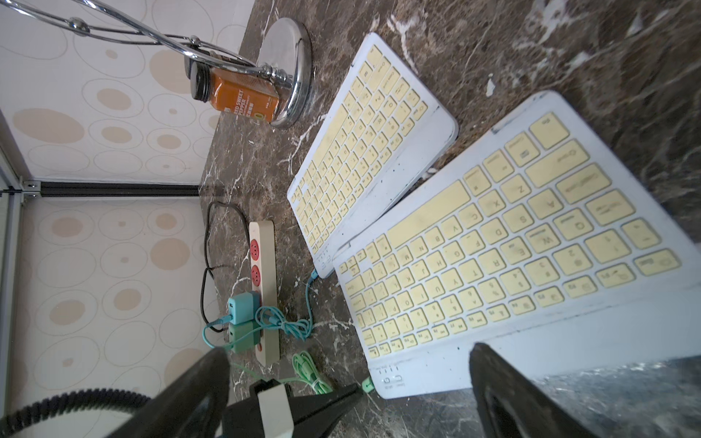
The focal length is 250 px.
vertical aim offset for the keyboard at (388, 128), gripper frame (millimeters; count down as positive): -53
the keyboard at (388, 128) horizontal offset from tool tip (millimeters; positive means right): +37
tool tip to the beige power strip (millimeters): 377
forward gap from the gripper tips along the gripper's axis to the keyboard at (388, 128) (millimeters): 194
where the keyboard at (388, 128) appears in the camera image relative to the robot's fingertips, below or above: above
